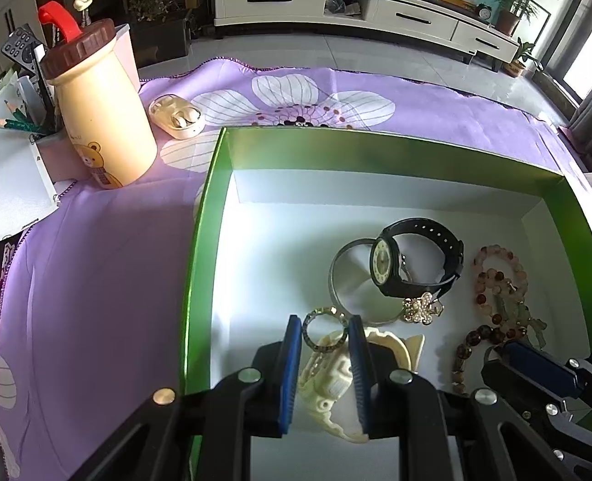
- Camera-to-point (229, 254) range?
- Close to 17.7 cm.
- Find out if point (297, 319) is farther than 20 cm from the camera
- No.
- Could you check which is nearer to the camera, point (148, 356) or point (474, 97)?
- I'd say point (148, 356).
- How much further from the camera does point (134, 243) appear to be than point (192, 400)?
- Point (134, 243) is 11.2 cm farther back.
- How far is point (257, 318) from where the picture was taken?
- I'd say 16.7 cm.
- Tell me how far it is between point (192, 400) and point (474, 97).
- Best guess: 48.4 cm.
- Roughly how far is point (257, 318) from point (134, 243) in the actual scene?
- Around 11.0 cm, point to point.
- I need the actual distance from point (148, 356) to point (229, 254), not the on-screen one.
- roughly 8.7 cm
